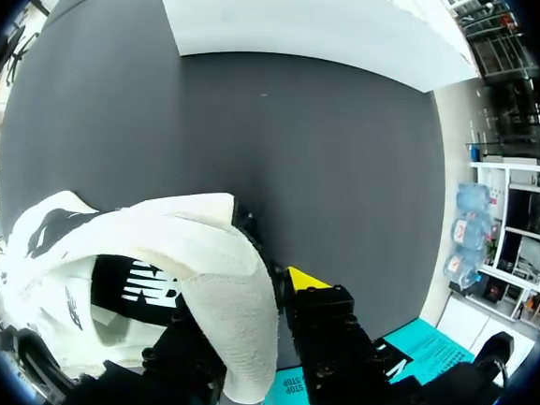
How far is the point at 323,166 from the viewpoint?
15.7 centimetres

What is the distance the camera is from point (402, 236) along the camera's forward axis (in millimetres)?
188

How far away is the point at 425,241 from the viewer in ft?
0.659

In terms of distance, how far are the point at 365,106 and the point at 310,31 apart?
3.57 inches

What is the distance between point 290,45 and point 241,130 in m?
0.082

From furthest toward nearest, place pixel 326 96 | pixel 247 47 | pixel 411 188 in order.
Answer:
1. pixel 411 188
2. pixel 326 96
3. pixel 247 47

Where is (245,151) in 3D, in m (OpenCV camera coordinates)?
(-0.018, -0.038, 0.143)

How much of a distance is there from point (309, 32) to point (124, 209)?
19.6 cm

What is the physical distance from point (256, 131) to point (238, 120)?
0.017 meters

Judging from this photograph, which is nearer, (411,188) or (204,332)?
(204,332)

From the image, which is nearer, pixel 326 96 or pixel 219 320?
pixel 219 320

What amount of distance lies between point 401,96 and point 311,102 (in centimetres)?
12.5

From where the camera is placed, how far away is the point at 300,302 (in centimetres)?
7.6

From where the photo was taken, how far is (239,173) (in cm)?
14.5

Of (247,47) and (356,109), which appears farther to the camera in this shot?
(356,109)

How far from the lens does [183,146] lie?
0.439 feet

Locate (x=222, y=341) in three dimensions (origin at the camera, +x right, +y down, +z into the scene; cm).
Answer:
(-1.8, 5.4, 6.1)

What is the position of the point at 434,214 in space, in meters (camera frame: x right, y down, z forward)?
(0.223, 0.018, 0.199)

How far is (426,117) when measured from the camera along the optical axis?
0.178 metres

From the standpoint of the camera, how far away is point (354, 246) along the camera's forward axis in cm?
17.3

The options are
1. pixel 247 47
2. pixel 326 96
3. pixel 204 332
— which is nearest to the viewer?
pixel 204 332

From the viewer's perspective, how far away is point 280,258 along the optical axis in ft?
0.524

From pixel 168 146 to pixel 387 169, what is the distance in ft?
0.650
